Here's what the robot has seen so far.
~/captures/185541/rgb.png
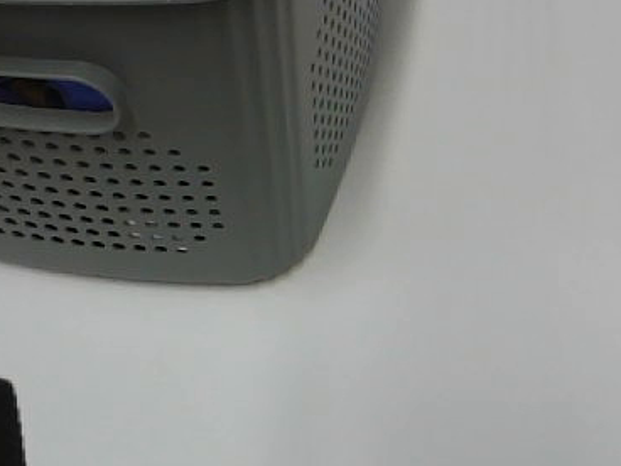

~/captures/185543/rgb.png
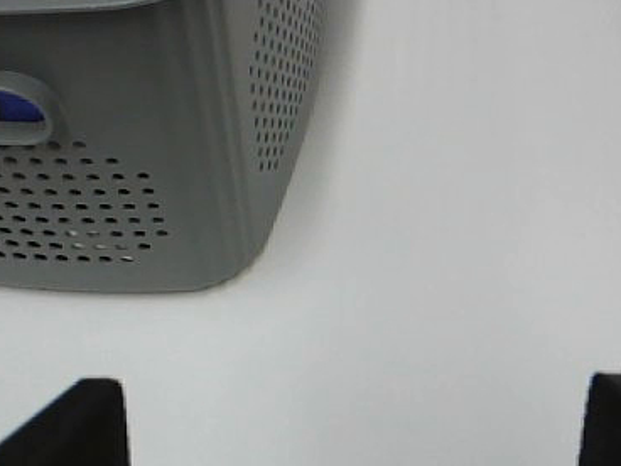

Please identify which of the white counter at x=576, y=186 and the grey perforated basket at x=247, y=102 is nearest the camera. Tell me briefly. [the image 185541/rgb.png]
Should be the grey perforated basket.
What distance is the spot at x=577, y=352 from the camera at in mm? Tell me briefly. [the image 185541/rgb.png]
Its depth is about 399 mm.
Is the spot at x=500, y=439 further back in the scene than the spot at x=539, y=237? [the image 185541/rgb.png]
Nope.
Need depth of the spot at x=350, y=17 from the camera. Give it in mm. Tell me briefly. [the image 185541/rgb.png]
411 mm.
